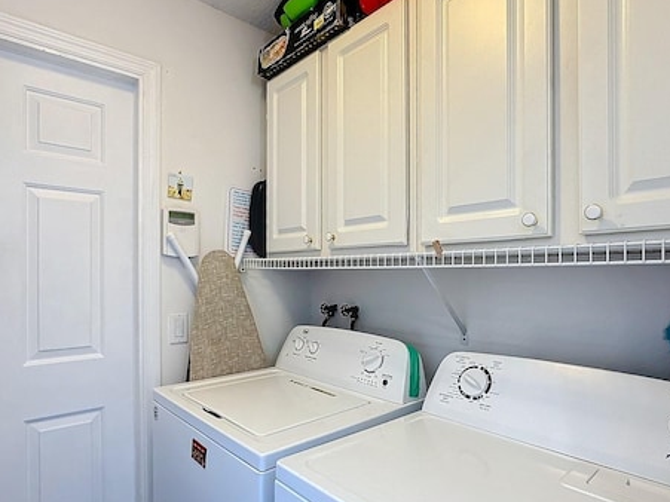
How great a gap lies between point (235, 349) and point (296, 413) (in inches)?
25.0

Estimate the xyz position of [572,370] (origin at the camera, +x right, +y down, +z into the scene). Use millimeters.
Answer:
(628, 321, 1067)

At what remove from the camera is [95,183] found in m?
1.59

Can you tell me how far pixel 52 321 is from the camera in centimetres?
146

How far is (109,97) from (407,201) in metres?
1.29

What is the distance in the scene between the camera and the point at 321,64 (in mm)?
1593

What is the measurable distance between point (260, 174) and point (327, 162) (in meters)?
0.59

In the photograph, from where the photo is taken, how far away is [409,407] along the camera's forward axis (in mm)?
1320

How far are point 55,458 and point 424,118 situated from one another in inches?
69.8

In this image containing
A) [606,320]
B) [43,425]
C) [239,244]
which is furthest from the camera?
[239,244]

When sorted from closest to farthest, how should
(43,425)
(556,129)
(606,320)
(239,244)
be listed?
(556,129) < (606,320) < (43,425) < (239,244)

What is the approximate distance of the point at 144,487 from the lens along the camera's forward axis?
1562 mm

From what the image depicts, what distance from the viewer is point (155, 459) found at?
1473 millimetres

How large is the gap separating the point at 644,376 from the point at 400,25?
1.20 m

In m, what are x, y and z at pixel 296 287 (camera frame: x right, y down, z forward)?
(-0.21, 0.20, 2.12)

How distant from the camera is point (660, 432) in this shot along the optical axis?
895 millimetres

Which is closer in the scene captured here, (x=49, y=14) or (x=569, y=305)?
(x=569, y=305)

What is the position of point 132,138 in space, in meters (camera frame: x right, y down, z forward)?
(-0.85, -0.46, 1.68)

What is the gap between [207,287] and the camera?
1.74m

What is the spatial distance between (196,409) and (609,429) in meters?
1.17

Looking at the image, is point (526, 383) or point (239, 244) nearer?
point (526, 383)

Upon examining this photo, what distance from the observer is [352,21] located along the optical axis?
150 centimetres
